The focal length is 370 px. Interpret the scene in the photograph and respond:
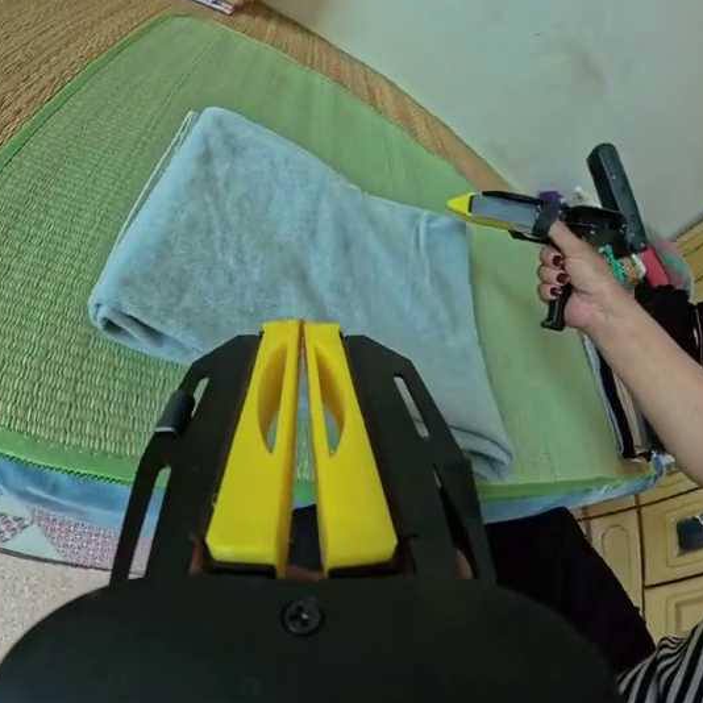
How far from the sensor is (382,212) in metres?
0.488

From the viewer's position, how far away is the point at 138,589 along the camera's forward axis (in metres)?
0.047

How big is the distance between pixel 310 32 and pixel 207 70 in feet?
1.812

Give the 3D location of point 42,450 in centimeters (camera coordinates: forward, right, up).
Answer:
(16.0, -17.4, -5.9)

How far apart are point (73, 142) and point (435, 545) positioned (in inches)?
15.66

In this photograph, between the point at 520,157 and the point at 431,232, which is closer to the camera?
the point at 431,232

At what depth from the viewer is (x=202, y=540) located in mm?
62

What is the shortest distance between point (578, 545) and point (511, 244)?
70.4 cm

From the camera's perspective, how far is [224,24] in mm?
520

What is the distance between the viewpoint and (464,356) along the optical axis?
1.618ft

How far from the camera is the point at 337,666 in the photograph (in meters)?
0.042

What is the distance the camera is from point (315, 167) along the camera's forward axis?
412mm

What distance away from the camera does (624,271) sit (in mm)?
1009

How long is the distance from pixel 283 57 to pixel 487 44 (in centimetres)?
63.0

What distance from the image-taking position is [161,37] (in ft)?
1.273

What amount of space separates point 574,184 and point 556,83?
43.1 centimetres

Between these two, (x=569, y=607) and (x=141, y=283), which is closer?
(x=141, y=283)

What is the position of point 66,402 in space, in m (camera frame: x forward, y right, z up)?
(0.180, -0.170, -0.033)

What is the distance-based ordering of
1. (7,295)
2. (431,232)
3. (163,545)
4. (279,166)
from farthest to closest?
(431,232) → (279,166) → (7,295) → (163,545)

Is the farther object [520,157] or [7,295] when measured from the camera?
[520,157]

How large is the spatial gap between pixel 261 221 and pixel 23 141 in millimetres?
242

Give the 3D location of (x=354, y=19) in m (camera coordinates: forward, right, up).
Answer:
(0.733, 0.037, 0.864)

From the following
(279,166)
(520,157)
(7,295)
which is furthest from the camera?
(520,157)
